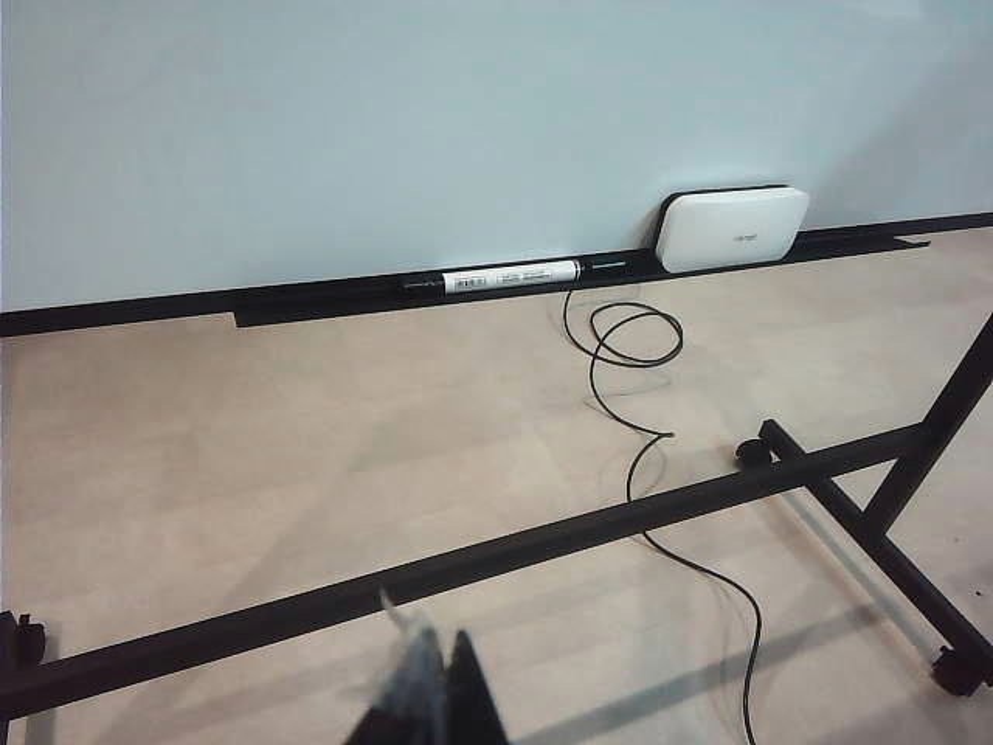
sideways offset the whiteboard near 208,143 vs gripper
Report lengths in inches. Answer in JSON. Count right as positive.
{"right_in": -6.4}
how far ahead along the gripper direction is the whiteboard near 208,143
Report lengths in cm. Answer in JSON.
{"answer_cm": 34.1}
